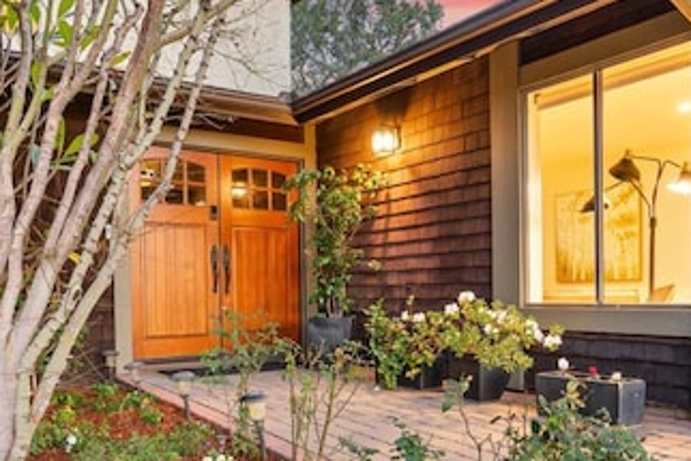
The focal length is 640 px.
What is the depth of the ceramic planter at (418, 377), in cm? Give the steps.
Endpoints: (398, 382), (442, 375)
Physical span ≈ 34.2 cm
Span in the image = √((442 − 398)² + (382 − 375)²) = 45 px
Distance from the camera = focal length × physical span / span in the image = 640 × 34.2 / 45 = 486.4 cm
